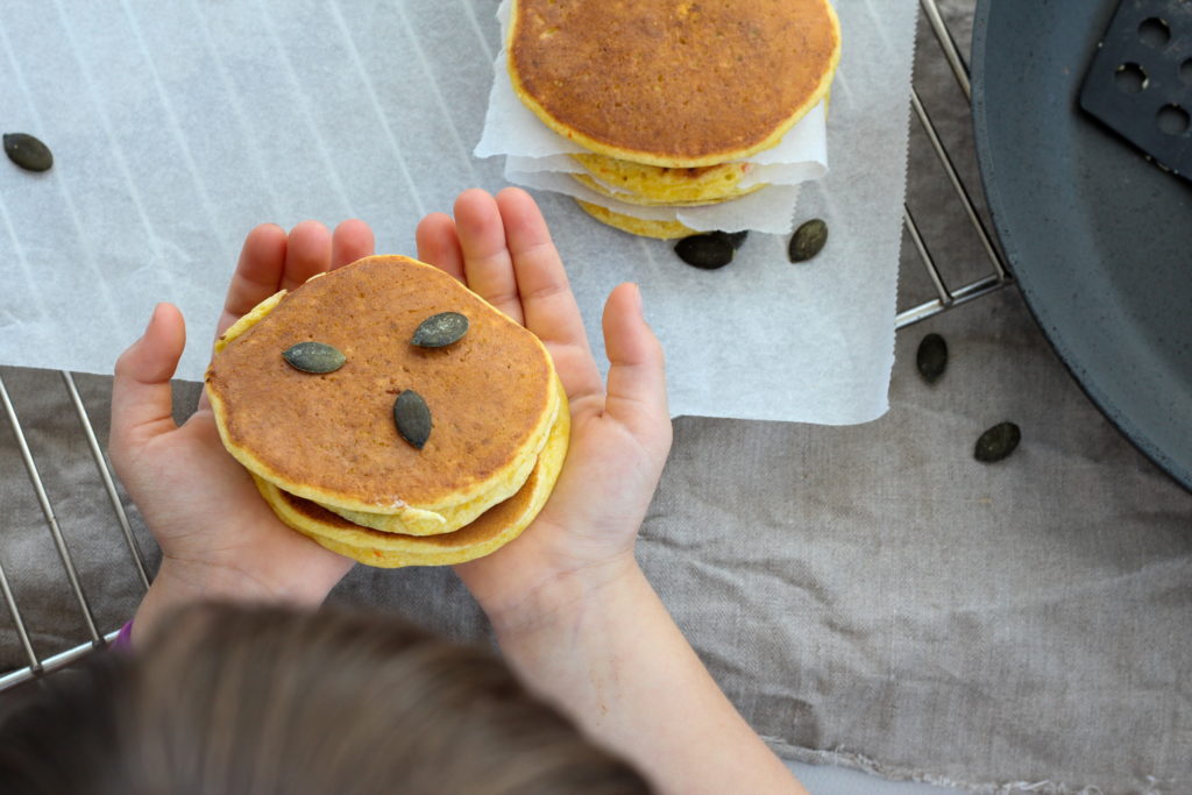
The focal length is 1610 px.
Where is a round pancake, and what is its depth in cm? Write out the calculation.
Position in the image: (366, 388)
Endpoints: (206, 378), (557, 409)
Size in pixels = √((557 - 206)² + (409 - 378)²) = 352 px
Actual size ≈ 10.0 cm
Distance = focal length × actual size / size in pixels = 1610 × 10.0 / 352 = 45.7 cm
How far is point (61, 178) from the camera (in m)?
0.56
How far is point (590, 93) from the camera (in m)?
0.53
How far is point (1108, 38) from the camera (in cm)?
54.5
